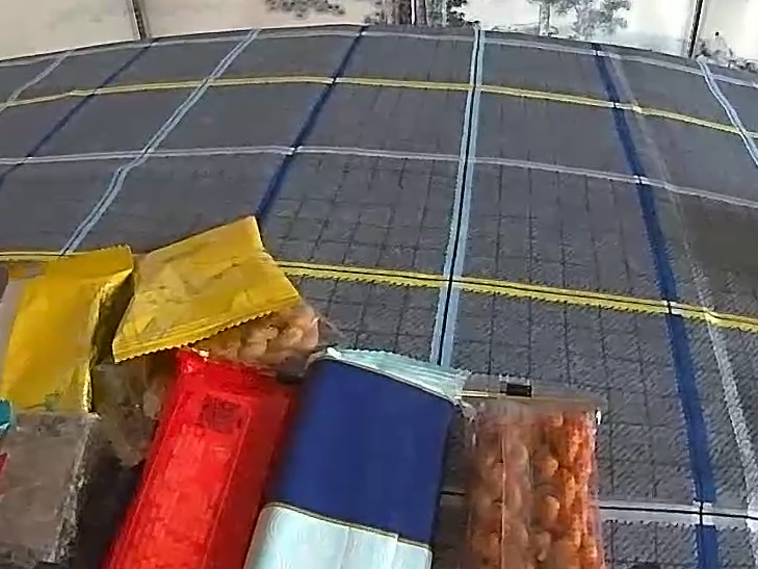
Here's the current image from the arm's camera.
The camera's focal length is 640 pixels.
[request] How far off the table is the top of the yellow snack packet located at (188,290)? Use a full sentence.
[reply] The top of the yellow snack packet located at (188,290) is 3.1 cm above the table.
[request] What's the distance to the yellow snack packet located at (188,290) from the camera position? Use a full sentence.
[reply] The z-distance from the camera to the yellow snack packet located at (188,290) is 24.7 cm.
